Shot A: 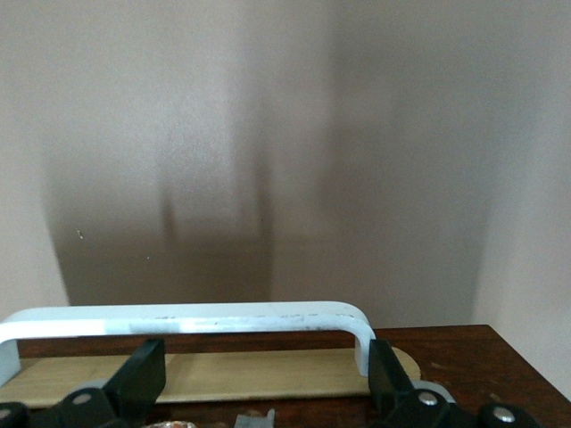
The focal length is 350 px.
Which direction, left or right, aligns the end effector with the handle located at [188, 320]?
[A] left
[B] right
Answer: [A] left
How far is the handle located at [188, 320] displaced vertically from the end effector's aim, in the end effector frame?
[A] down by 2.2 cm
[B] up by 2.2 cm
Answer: [B] up by 2.2 cm
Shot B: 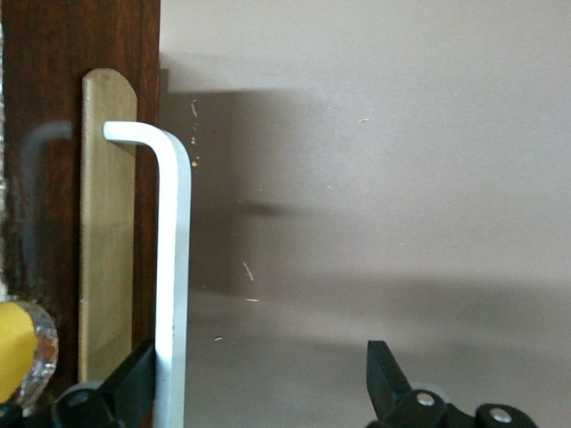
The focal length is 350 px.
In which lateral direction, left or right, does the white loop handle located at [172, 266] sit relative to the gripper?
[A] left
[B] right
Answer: [A] left
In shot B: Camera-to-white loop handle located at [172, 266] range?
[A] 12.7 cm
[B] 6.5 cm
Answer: [A] 12.7 cm
